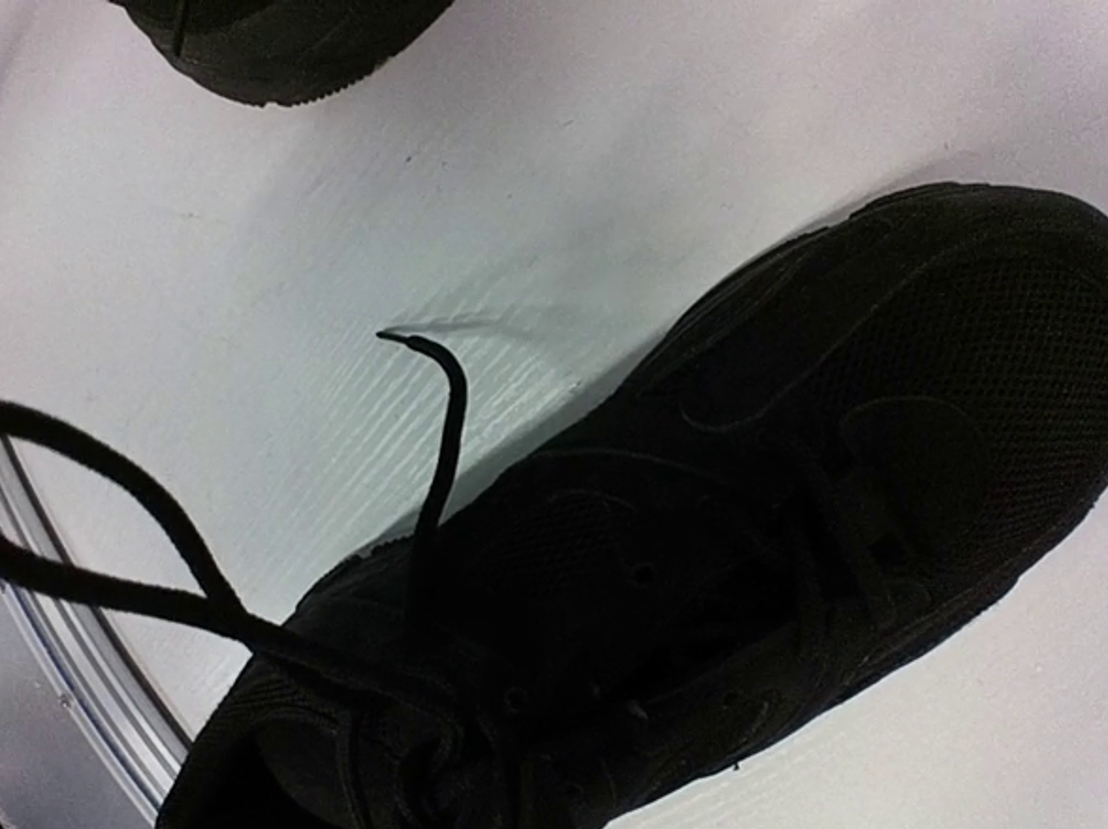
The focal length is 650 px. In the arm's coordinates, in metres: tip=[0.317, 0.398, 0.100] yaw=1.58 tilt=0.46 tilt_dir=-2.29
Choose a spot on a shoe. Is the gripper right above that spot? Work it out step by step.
Shoe: at (890, 412)
Spot straight below the gripper: (532, 776)
Offset right in the picture ≈ 0.052 m
Offset up in the picture ≈ 0.057 m
Picture right, in the arm's axes = (cos(yaw), sin(yaw)) = (cos(1.58), sin(1.58)) = (-0.009, 1.000)
Picture up, in the arm's axes = (-sin(yaw), cos(yaw)) = (-1.000, -0.009)
Move = offset right * picture right + offset up * picture up = 0.052 * (-0.009, 1.000) + 0.057 * (-1.000, -0.009) = (-0.057, 0.051) m
New position = tip + move = (0.317, 0.398) + (-0.057, 0.051) = (0.260, 0.449) m
Distance to move = sqrt((-0.057)^2 + 0.051^2) = 0.076 m
Lined up (within 0.02 m)? 0.076 >= 0.02, so no
